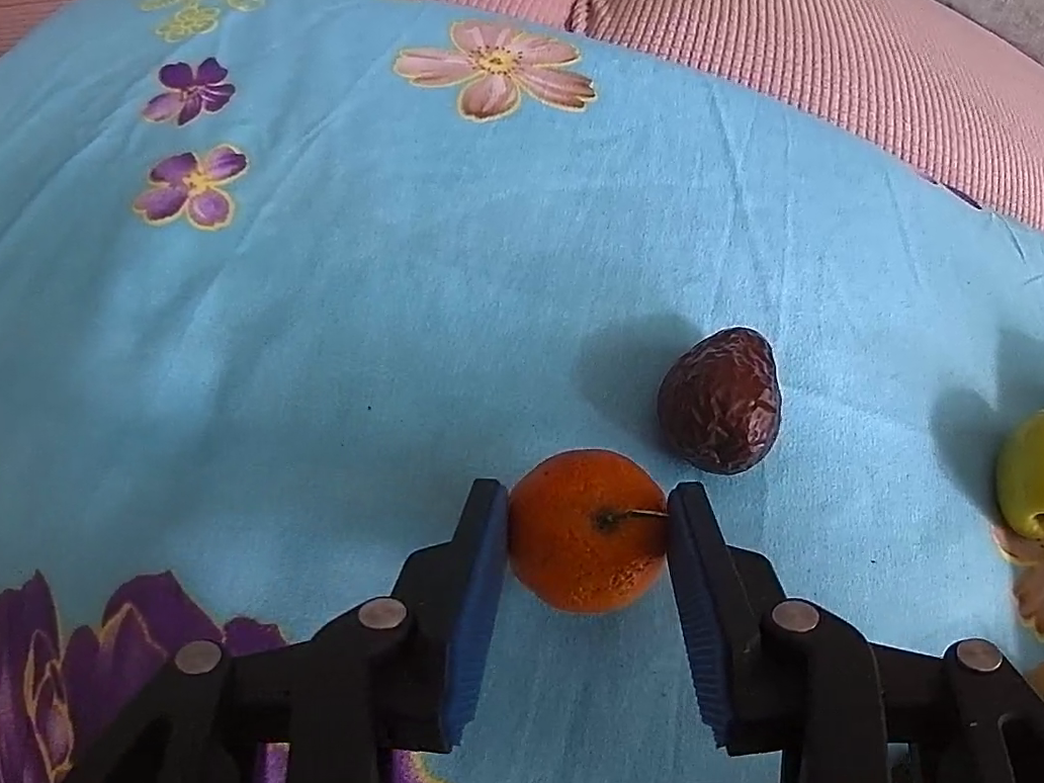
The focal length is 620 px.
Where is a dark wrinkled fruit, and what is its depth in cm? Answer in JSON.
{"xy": [718, 404], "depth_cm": 15.5}
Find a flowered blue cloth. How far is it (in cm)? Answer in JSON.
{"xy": [190, 326], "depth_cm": 15.4}
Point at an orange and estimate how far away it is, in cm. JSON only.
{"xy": [578, 545], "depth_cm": 11.5}
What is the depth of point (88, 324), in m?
0.14
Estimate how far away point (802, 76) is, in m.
0.35
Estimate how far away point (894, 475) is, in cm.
18.1
